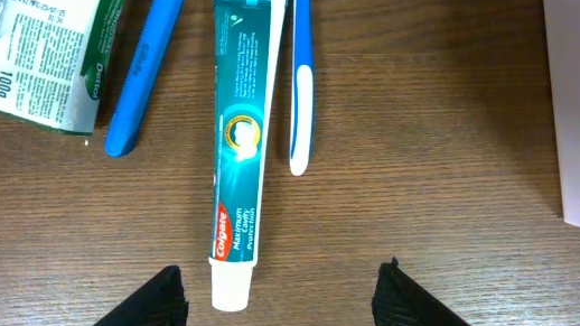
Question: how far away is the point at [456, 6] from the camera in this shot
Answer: Close to 17.3 centimetres.

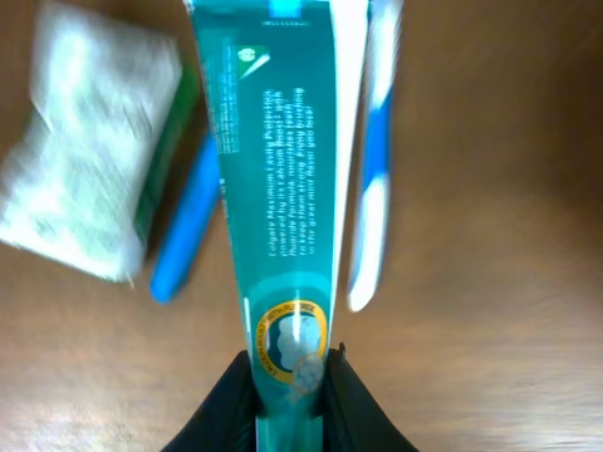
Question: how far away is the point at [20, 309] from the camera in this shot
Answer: Close to 18.0 centimetres.

